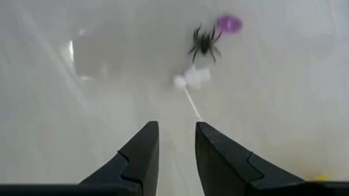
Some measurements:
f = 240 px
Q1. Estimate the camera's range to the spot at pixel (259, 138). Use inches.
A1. Depth: 10.3 in.

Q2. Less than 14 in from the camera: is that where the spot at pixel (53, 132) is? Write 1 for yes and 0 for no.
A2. 1

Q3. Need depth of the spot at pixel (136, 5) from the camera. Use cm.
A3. I'd estimate 19.8 cm.

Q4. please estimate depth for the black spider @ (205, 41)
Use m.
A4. Roughly 0.217 m.

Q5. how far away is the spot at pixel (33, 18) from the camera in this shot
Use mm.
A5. About 184 mm from the camera.

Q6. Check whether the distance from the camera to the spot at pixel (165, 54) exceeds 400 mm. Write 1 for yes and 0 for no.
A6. 0

